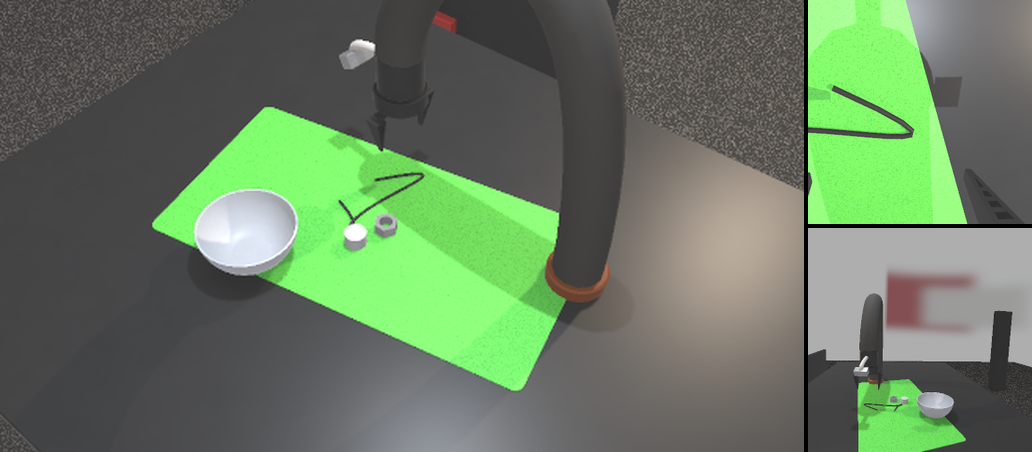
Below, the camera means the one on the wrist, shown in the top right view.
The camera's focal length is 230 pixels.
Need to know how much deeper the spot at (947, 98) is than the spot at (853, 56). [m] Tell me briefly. 0.031 m behind.
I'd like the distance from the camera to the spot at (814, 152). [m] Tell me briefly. Maybe 0.201 m.
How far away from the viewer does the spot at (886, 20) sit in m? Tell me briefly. 0.154 m from the camera.
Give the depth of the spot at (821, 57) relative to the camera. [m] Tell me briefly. 0.159 m.
